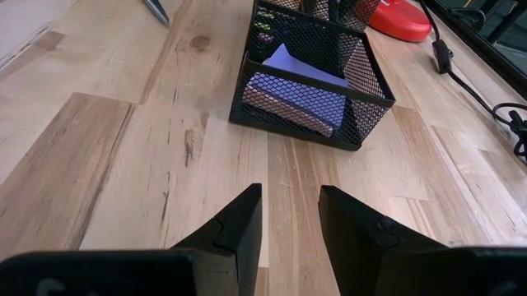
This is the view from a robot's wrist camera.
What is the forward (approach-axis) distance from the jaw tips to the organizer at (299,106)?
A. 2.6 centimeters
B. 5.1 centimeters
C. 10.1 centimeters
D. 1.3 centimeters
C. 10.1 centimeters
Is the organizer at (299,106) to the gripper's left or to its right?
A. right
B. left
A. right
